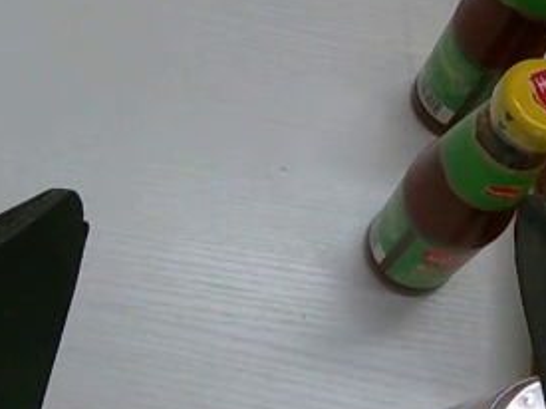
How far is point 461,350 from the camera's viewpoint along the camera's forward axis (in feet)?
1.405

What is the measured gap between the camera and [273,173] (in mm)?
452

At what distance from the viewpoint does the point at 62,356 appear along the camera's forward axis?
0.406 m

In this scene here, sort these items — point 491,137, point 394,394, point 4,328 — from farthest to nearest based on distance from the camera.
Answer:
point 394,394 → point 491,137 → point 4,328

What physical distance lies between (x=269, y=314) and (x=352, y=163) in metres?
0.102

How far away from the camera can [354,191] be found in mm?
454

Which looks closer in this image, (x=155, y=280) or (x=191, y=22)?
(x=155, y=280)

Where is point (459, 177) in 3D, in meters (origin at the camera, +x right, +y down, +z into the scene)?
(0.077, -0.011, 0.316)

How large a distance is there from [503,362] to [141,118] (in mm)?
245

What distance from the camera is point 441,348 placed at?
427 mm

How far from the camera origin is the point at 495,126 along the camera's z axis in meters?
0.283

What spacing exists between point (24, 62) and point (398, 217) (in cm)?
23.9

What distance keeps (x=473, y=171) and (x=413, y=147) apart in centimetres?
16.2

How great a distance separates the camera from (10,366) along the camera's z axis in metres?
0.124

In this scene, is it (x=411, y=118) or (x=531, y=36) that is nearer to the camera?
(x=531, y=36)

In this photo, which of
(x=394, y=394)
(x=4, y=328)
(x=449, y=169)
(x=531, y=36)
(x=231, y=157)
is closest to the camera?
(x=4, y=328)

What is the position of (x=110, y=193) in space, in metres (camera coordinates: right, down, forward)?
(-0.089, -0.007, 0.438)

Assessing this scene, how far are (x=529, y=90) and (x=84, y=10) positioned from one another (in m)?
0.302

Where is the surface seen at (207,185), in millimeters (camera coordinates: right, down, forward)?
(-36, -12, 446)

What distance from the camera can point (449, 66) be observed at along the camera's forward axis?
0.418 m

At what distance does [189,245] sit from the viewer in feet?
1.418

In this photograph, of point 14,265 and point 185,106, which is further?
point 185,106

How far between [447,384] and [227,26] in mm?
247
